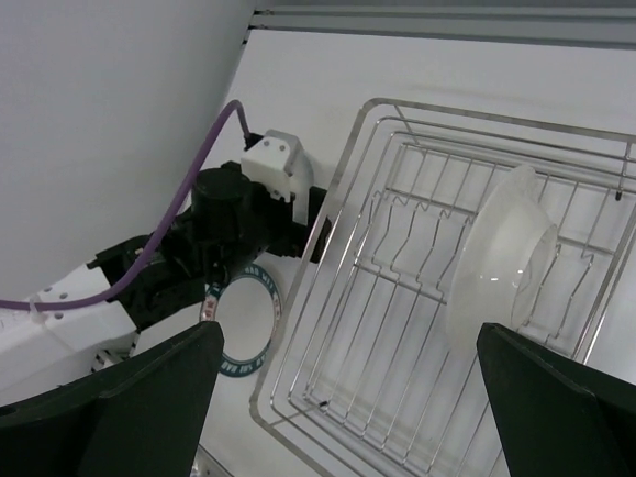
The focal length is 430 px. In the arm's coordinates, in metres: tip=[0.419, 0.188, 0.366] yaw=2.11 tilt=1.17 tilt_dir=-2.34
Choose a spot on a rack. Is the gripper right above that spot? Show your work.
Rack: pixel (364, 390)
Spot straight below the gripper: (532, 360)
Offset right in the image ≈ -0.207 m
Offset up in the image ≈ -0.032 m
Image right, in the arm's axes = (cos(yaw), sin(yaw)) = (cos(2.11), sin(2.11)) = (-0.513, 0.858)
Image up, in the arm's axes = (-sin(yaw), cos(yaw)) = (-0.858, -0.513)
Move = offset right × image right + offset up × image up = -0.207 × (-0.513, 0.858) + (-0.032) × (-0.858, -0.513) = (0.134, -0.161) m
Target = tip + move = (0.419, 0.188) + (0.134, -0.161) = (0.553, 0.027) m
Length of the move = √(0.134² + (-0.161)²) = 0.209 m
Lined up (within 0.02 m)? 0.209 ≥ 0.02, so no
